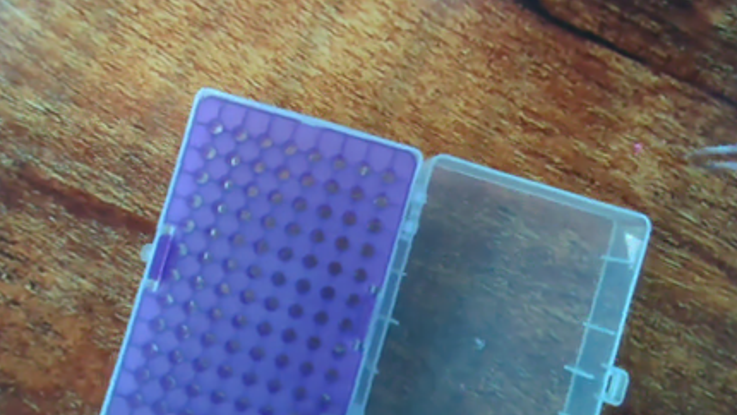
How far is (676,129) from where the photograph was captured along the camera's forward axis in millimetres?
317

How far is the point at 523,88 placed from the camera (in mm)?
316

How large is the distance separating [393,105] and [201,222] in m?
0.095

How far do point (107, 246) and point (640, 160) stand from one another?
21.6 cm

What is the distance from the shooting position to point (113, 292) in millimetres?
308

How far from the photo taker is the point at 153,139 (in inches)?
12.26

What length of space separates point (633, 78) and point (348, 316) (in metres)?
0.152

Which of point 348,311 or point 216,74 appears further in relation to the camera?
point 216,74

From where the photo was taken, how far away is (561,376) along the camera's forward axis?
309 millimetres

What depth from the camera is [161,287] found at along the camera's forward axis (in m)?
0.265

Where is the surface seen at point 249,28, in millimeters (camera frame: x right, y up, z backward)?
(-49, 73, -314)

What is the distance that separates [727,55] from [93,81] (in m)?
0.255

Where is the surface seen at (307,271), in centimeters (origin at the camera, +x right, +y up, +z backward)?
(-2.1, -2.2, -26.6)

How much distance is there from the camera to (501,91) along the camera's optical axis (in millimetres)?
316

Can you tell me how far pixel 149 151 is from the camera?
12.25 inches

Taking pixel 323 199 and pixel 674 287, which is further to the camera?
pixel 674 287

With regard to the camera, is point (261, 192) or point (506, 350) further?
point (506, 350)

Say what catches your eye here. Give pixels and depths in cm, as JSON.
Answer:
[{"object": "open purple holder", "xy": [266, 287], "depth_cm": 26.5}]
